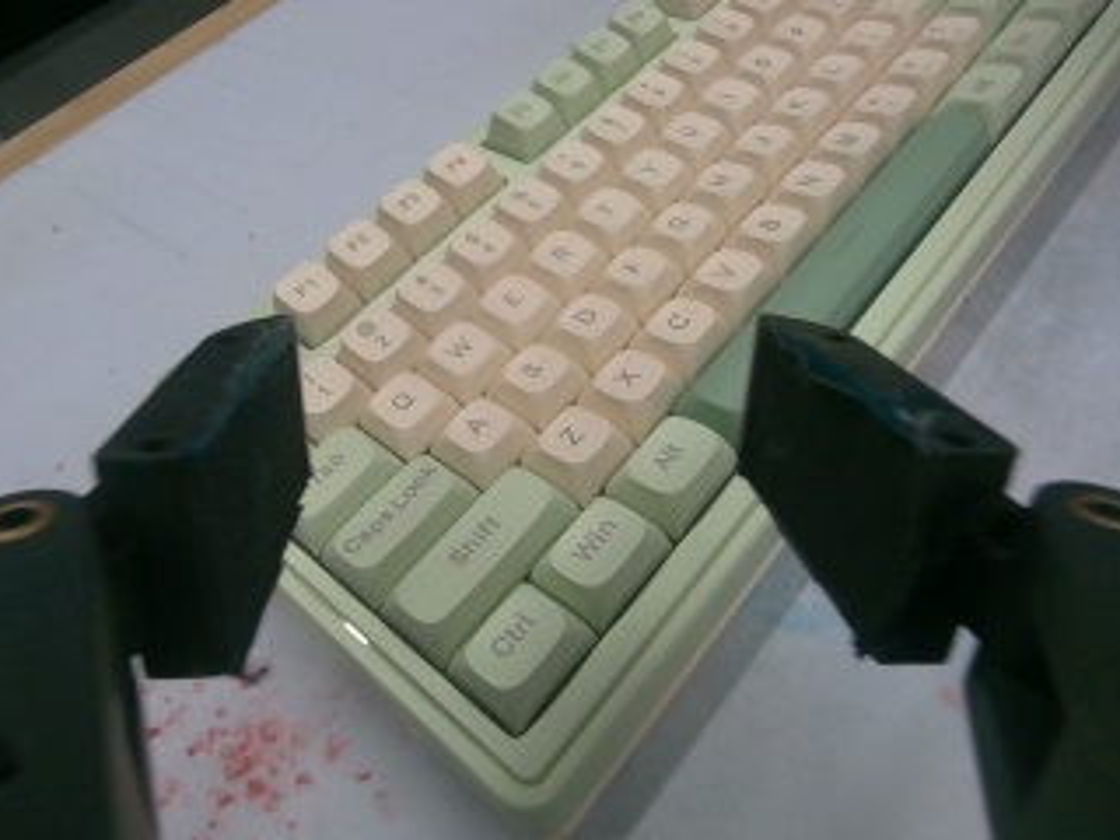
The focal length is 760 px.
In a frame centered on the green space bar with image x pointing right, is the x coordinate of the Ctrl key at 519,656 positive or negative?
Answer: Negative.
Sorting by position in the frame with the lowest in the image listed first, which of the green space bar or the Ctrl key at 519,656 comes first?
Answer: The Ctrl key.
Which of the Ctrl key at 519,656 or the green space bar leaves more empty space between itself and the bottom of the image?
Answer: The green space bar.
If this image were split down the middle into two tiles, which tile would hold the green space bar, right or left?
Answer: Right.
